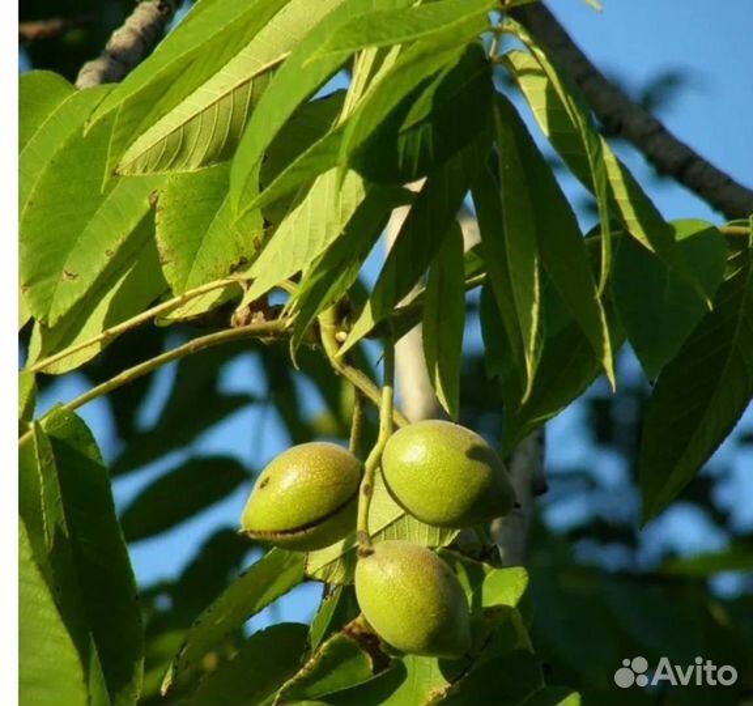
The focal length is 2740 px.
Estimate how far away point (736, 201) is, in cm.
124.2
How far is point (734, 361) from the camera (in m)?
1.019
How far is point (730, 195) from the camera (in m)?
1.252
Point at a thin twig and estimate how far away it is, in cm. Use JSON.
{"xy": [377, 450], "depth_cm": 91.0}
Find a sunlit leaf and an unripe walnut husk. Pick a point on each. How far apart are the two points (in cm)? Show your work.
Sunlit leaf: at (549, 230), depth ≈ 89.2 cm
Unripe walnut husk: at (446, 475), depth ≈ 87.8 cm
Difference in the image plane ≈ 8.6 cm
Depth difference = 89.2 − 87.8 = 1.4 cm
Distance = √(difference in the image plane² + depth difference²) = √(8.6² + 1.4²) = 8.7 cm
